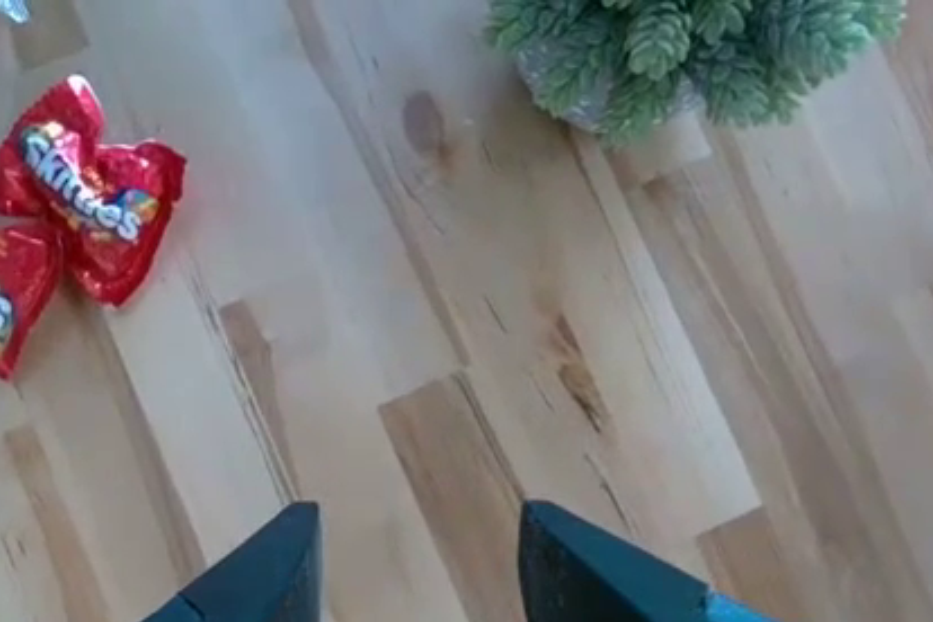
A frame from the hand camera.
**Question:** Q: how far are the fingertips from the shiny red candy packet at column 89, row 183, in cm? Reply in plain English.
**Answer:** The shiny red candy packet at column 89, row 183 is 23.7 cm away.

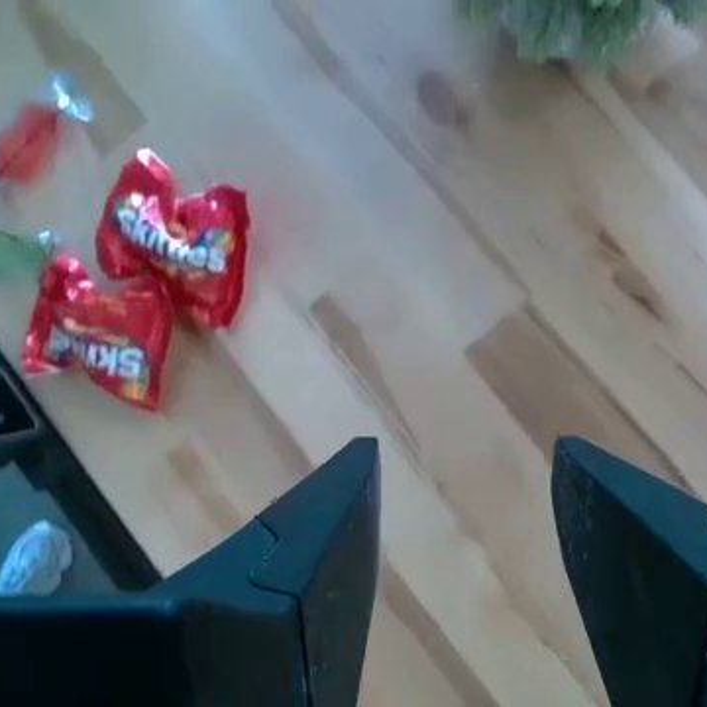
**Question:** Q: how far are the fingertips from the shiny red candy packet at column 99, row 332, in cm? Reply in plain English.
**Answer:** The shiny red candy packet at column 99, row 332 is 24.4 cm away.

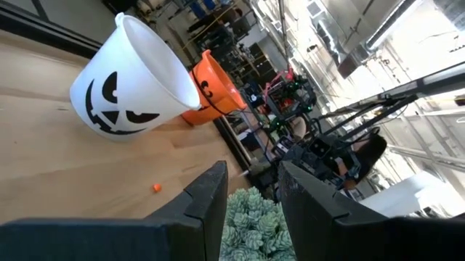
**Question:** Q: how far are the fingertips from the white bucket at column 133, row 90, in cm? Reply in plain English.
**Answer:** The white bucket at column 133, row 90 is 21.5 cm away.

